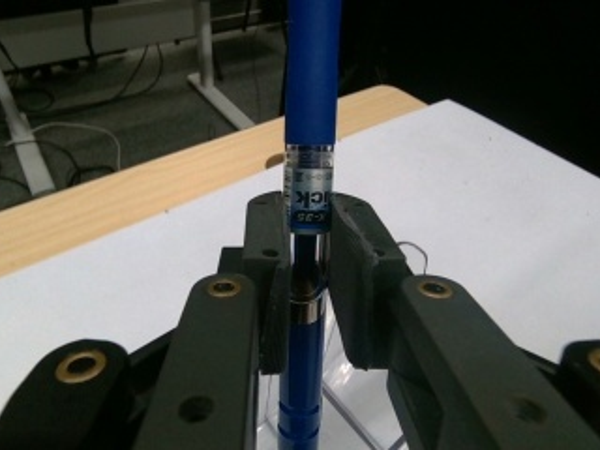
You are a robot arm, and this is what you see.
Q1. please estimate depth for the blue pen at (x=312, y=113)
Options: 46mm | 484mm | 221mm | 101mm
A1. 101mm

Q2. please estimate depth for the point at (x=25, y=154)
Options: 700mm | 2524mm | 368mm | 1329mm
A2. 1329mm

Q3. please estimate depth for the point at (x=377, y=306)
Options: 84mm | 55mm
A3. 84mm

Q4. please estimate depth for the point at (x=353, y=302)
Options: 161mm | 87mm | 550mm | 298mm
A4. 87mm

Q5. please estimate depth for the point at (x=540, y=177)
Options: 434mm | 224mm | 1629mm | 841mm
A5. 434mm

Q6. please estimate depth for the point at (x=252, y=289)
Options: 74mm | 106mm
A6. 74mm

